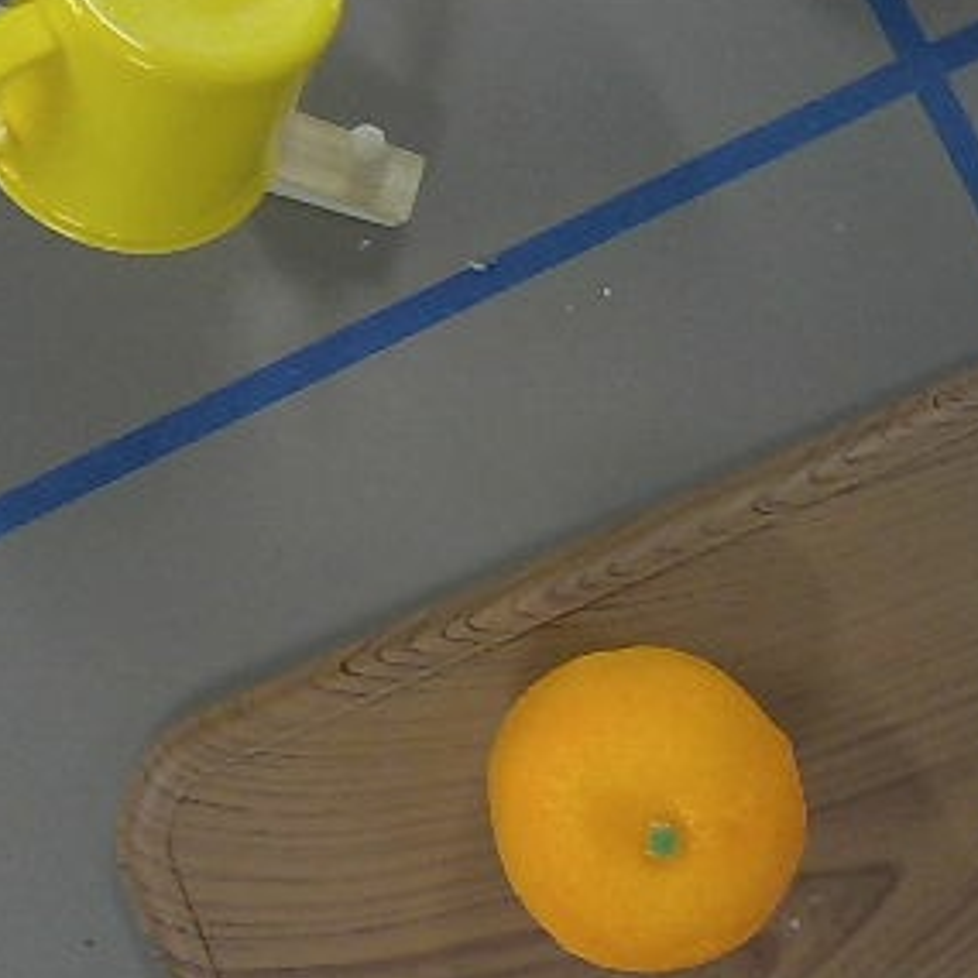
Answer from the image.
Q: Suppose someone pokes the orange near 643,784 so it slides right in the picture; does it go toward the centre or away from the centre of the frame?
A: away from the centre
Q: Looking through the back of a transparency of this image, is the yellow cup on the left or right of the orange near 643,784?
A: right
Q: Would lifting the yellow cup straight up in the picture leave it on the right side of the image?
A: no
